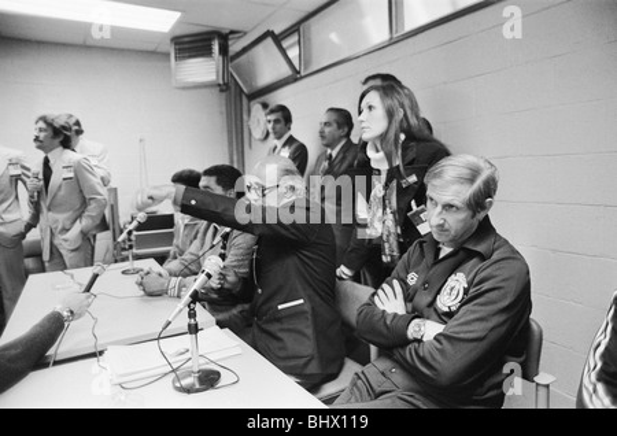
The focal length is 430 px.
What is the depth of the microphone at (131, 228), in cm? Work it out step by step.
Opposite edges: (116, 242), (146, 213)
True span parallel to the image plane ≈ 17.2 cm
Span in pixels = sqrt((146 - 116)^2 + (242 - 213)^2) = 42 px
Distance from the camera = focal length * true span / span in pixels = 430 * 17.2 / 42 = 176.1 cm
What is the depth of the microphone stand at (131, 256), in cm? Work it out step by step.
Opposite edges: (127, 235), (138, 274)
True span parallel to the image plane ≈ 22.6 cm
Span in pixels = sqrt((138 - 127)^2 + (274 - 235)^2) = 41 px
Distance from the camera = focal length * true span / span in pixels = 430 * 22.6 / 41 = 237.0 cm
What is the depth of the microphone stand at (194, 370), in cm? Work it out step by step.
Opposite edges: (194, 300), (176, 390)
True span parallel to the image plane ≈ 24.2 cm
Span in pixels = sqrt((194 - 176)^2 + (390 - 300)^2) = 92 px
Distance from the camera = focal length * true span / span in pixels = 430 * 24.2 / 92 = 113.1 cm
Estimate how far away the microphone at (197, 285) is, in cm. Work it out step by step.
Opposite edges: (220, 257), (159, 330)
True span parallel to the image plane ≈ 24.9 cm
Span in pixels = sqrt((220 - 159)^2 + (330 - 257)^2) = 95 px
Distance from the camera = focal length * true span / span in pixels = 430 * 24.9 / 95 = 112.7 cm
